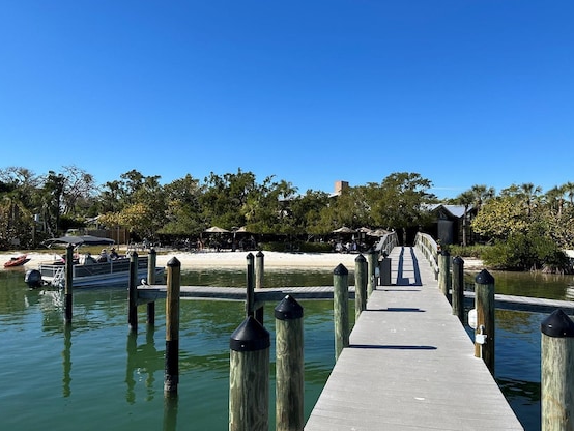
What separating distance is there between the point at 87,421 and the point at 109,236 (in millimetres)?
55483

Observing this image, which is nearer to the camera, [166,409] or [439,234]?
[166,409]

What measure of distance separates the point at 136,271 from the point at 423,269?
10556mm

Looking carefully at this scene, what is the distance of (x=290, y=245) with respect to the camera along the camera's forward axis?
52461 millimetres

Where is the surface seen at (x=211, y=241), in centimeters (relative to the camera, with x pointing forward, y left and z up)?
(5797, 974, -345)

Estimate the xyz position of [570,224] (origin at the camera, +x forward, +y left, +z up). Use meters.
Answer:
(39.08, -25.72, -0.81)

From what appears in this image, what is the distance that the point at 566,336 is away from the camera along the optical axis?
344 cm

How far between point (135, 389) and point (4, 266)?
121ft

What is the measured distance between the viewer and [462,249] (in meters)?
46.0

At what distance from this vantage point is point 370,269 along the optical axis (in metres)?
11.9

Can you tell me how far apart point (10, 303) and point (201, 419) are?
740 inches

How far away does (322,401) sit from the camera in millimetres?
4835

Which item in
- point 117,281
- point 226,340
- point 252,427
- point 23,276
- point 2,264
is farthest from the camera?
point 2,264

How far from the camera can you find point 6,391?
34.9ft

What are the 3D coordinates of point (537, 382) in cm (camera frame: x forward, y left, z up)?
(1062, -615, -412)

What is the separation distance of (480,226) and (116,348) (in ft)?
135

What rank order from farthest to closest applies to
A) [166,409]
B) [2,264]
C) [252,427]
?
[2,264], [166,409], [252,427]

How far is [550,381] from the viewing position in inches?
137

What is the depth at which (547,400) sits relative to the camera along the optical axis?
351 cm

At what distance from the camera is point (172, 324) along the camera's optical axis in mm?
10673

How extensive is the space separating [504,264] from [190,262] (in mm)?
29809

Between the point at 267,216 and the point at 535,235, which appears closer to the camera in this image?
the point at 535,235

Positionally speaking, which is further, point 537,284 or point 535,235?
point 535,235
